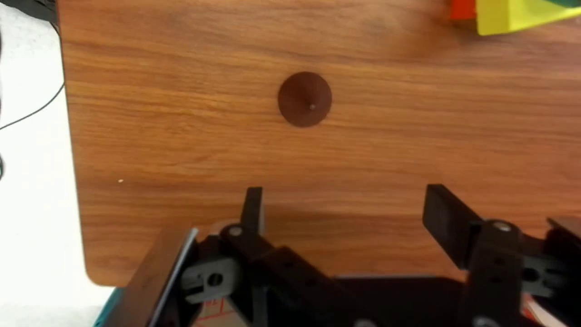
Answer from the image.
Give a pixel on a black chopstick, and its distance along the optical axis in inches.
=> I can't answer that: there isn't a black chopstick in the photo.
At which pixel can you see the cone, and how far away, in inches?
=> 302,100, 9.4 inches
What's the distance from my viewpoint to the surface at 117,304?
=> Approx. 3.3 inches
